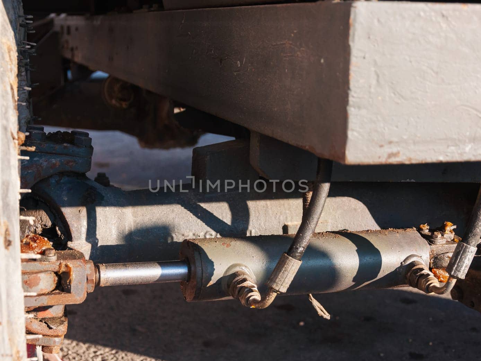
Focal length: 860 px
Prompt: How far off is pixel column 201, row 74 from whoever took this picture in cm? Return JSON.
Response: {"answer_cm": 110.0}

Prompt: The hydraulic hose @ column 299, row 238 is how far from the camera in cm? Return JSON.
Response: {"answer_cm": 97.1}

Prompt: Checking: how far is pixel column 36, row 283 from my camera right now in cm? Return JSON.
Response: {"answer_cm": 93.0}

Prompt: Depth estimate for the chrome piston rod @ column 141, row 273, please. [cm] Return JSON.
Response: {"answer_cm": 100.6}

